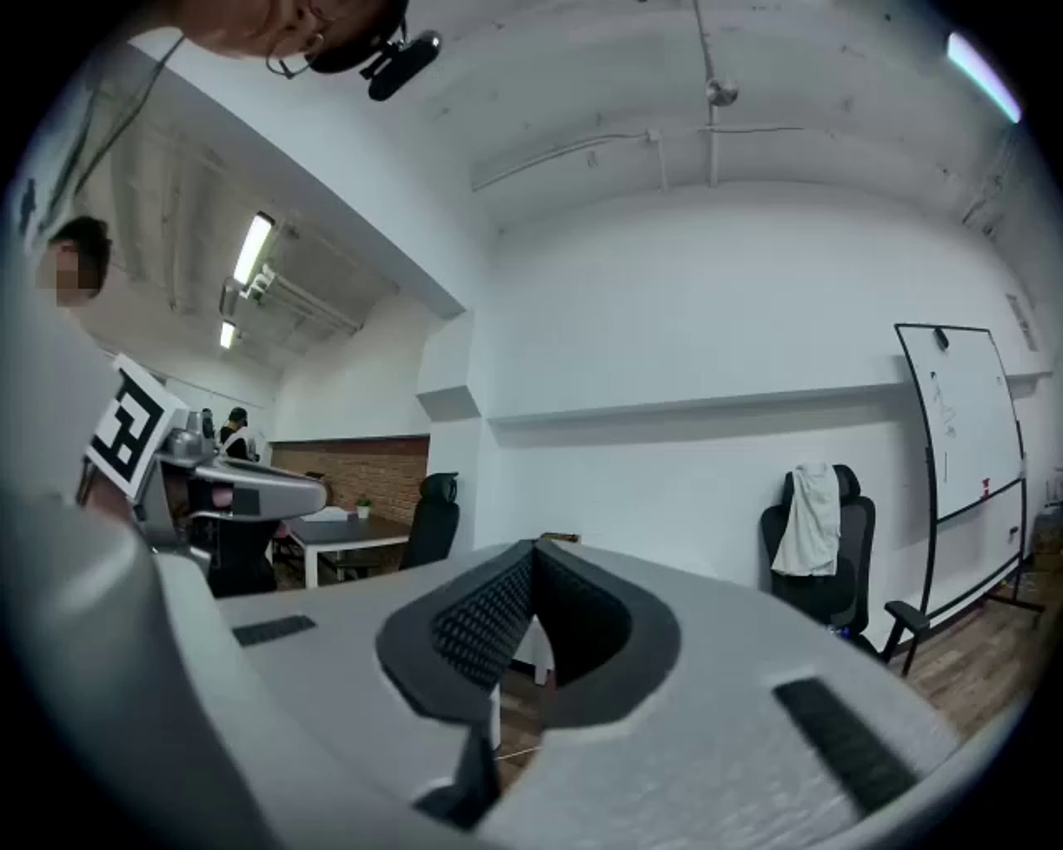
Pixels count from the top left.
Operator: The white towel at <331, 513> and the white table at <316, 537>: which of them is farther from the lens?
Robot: the white towel
